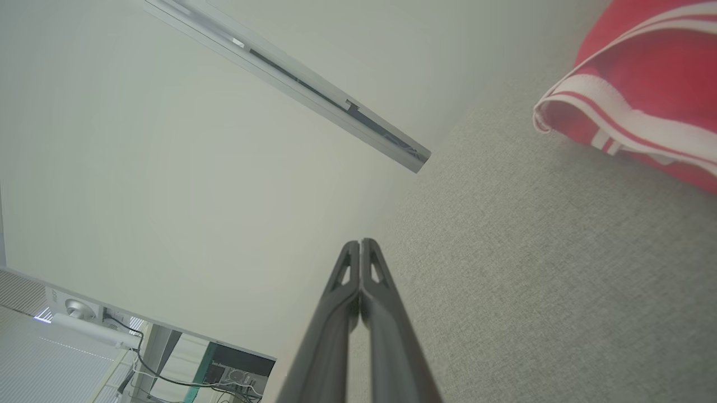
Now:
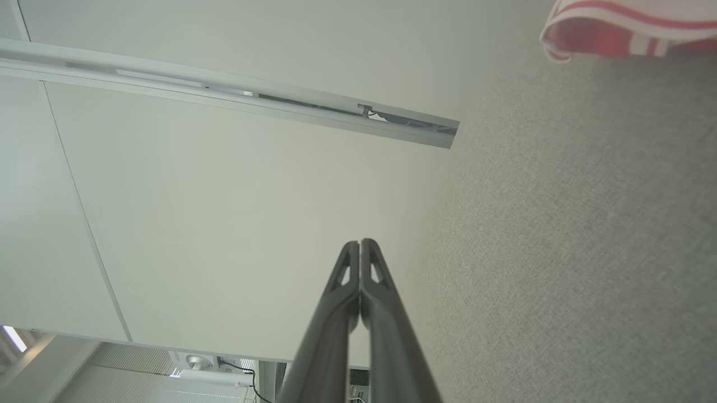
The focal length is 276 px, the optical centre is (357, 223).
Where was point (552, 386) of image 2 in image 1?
[457, 389]
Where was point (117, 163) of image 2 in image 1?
[61, 60]
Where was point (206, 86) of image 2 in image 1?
[196, 18]
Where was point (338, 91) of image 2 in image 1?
[332, 80]
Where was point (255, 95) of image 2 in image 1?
[246, 49]
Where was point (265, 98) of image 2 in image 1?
[257, 56]
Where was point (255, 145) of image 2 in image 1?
[229, 99]
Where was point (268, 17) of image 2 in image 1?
out of view
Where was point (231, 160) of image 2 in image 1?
[197, 104]
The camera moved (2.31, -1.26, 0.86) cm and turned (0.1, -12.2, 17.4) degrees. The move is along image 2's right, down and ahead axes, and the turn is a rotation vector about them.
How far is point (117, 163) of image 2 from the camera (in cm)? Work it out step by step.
Match in image 1: (61, 60)
Lens distortion: too large to triangulate
Depth by eye ≈ 72.6 cm
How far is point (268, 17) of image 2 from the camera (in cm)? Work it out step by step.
Match in image 1: out of view, so can't triangulate
Depth by eye ≈ 56.2 cm
